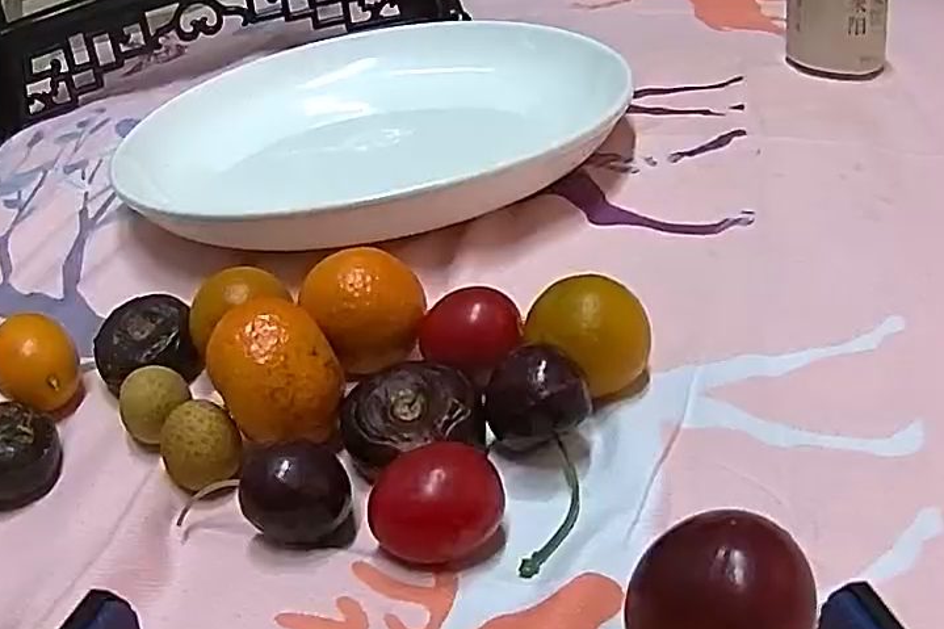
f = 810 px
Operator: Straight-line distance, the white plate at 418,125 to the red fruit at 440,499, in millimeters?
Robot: 282
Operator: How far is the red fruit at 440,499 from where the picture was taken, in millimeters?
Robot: 187
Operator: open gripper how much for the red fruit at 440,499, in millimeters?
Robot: 33
